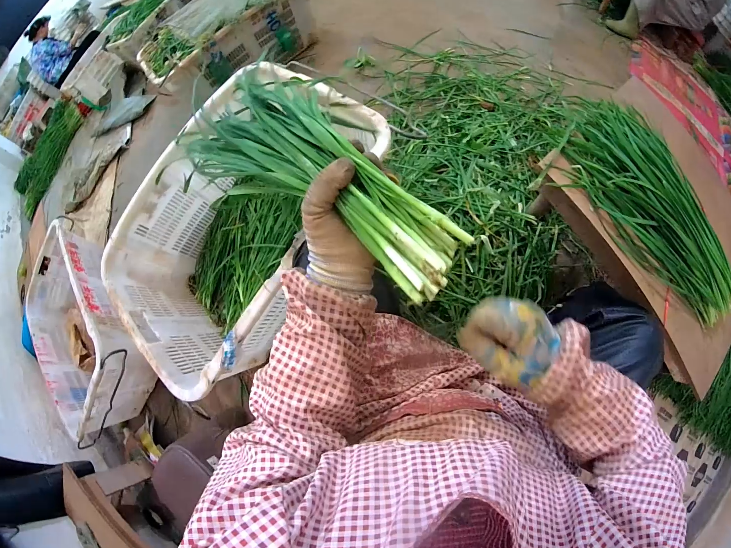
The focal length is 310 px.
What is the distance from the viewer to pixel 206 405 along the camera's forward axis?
0.879m

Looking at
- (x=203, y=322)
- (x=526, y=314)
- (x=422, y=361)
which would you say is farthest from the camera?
(x=203, y=322)

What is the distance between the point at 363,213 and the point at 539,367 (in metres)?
0.207

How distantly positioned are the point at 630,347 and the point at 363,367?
401 millimetres

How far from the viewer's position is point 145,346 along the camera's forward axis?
533 millimetres

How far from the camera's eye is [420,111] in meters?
0.905

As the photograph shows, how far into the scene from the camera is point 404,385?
1.268 feet

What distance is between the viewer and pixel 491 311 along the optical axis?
0.833 feet

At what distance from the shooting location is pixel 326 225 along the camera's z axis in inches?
10.81

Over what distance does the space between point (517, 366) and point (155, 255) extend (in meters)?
0.915

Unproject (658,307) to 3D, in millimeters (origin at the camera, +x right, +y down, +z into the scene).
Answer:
(492, 65, 348)

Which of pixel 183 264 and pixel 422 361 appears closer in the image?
pixel 422 361

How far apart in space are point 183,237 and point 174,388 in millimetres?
492

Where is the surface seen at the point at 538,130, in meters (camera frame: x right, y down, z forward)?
(0.545, -0.458, 0.800)

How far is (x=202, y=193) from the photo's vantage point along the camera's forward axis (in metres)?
0.800

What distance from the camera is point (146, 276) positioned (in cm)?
72.7

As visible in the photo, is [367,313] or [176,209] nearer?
[367,313]

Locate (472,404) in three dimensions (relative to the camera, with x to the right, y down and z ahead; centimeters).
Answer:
(12.4, 15.7, 33.2)

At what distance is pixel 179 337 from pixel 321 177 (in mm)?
647

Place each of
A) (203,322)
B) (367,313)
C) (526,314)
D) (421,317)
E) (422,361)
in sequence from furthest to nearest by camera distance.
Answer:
(203,322) → (421,317) → (422,361) → (367,313) → (526,314)

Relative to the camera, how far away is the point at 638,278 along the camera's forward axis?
0.364 meters

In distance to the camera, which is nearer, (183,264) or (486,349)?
(486,349)

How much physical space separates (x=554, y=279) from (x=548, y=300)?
6.3 cm
